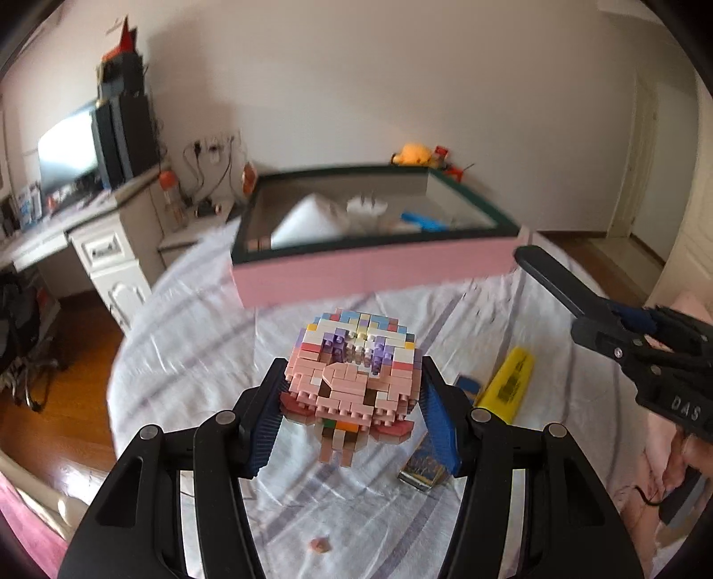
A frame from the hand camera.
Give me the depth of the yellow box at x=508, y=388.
around 153mm
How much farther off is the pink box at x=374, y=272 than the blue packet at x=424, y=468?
around 116mm
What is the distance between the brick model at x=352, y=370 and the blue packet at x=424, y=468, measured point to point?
around 79mm
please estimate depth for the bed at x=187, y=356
around 186mm
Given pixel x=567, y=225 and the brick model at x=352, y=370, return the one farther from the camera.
pixel x=567, y=225
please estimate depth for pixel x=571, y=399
around 145mm
